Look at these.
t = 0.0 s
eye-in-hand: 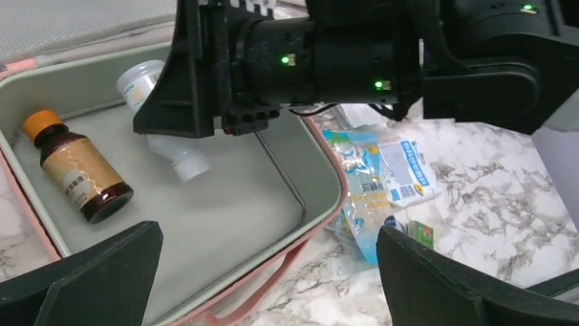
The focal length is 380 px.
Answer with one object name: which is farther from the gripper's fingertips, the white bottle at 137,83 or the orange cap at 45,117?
orange cap

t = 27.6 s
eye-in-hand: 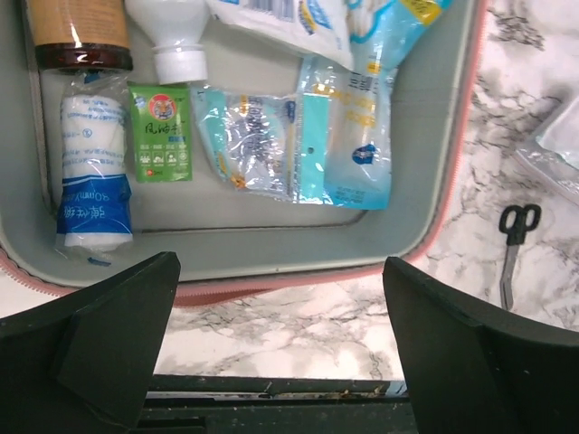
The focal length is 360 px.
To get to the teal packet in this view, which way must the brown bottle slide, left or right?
right

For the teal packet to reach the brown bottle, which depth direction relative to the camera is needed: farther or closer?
closer

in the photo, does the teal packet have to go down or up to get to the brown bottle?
up

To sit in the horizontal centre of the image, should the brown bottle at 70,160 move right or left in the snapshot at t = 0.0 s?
right

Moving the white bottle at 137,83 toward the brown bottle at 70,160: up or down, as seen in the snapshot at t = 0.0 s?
down

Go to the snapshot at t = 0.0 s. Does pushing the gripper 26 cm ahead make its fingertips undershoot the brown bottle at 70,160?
no

